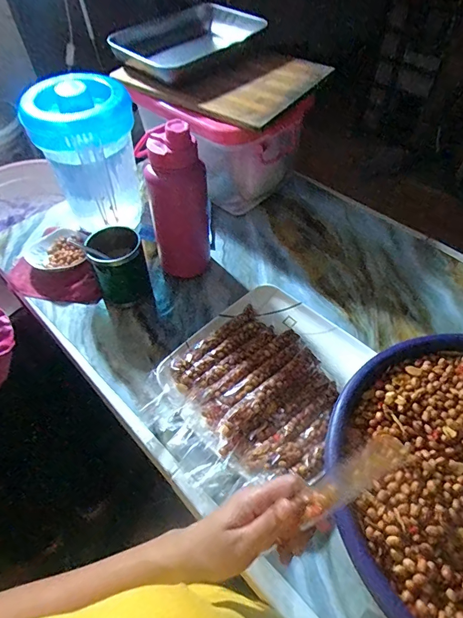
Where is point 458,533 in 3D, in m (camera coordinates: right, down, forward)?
(0.212, 0.209, 0.370)

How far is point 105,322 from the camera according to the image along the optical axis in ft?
2.083

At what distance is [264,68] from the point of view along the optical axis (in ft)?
2.478

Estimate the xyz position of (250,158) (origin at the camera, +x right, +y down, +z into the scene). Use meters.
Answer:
(0.036, -0.288, 0.757)

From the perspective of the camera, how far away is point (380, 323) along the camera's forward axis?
2.056 ft

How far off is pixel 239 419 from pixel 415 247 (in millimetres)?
464

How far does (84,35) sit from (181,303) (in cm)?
121.6

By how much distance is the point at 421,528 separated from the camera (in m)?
0.365

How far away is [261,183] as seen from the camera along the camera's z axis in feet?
2.597

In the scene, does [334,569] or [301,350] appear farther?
[301,350]

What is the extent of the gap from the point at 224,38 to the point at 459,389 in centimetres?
83.0

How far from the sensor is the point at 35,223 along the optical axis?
78.5 centimetres

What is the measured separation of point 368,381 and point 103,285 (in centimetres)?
43.8

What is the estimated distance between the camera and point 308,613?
40.2 cm

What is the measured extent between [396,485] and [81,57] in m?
1.600

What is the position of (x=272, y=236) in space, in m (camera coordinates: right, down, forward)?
(0.080, -0.140, 0.763)

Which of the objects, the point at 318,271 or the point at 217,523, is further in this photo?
the point at 318,271

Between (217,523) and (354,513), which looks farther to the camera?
(354,513)

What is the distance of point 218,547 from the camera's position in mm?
320

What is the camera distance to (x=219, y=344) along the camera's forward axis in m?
0.580

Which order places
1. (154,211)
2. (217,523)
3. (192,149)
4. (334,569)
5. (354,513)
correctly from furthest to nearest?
(154,211), (192,149), (334,569), (354,513), (217,523)

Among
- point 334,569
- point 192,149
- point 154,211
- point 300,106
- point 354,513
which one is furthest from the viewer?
point 300,106

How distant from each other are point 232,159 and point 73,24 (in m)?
0.961
